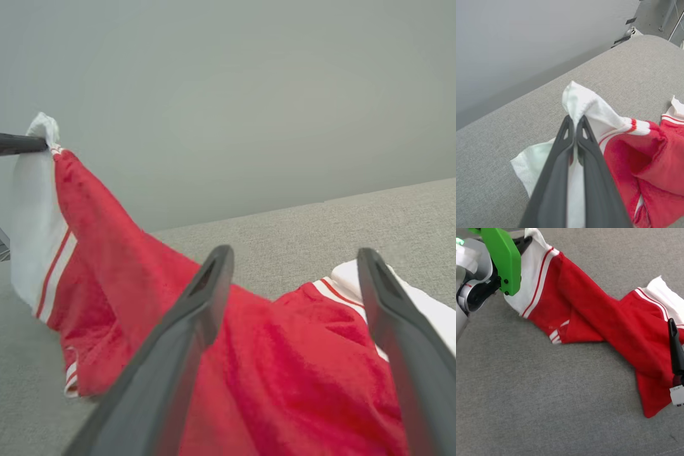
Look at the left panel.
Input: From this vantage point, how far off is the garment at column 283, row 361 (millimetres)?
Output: 180 millimetres, roughly.
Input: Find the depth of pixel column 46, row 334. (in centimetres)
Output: Around 32.8 centimetres.
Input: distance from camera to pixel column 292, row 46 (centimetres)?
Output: Close to 48.1 centimetres.
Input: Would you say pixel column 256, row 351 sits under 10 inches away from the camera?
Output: yes
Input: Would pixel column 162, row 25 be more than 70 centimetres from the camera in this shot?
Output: no
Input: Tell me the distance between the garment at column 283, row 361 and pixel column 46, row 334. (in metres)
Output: I get 0.253 metres.
